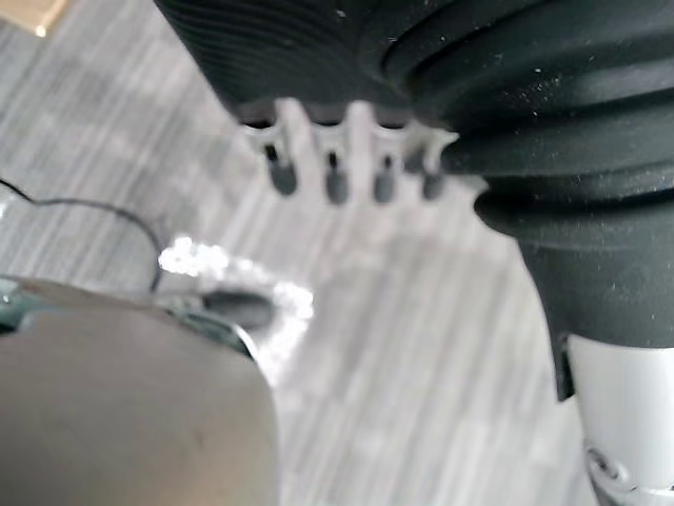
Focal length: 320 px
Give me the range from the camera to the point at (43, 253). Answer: approximately 51 cm
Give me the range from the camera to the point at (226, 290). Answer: approximately 56 cm
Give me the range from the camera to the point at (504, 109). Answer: approximately 6 cm
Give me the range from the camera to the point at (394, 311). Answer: approximately 63 cm
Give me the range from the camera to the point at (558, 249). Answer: approximately 6 cm
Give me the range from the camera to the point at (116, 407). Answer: approximately 11 cm
